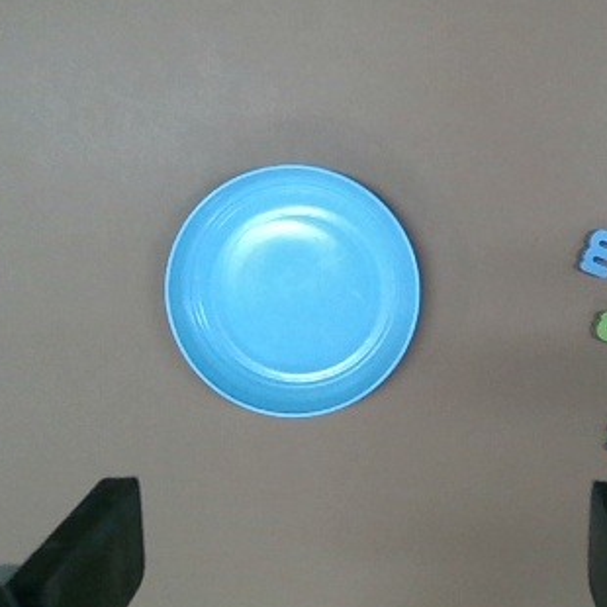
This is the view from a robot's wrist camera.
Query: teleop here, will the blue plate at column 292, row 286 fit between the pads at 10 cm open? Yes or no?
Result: No.
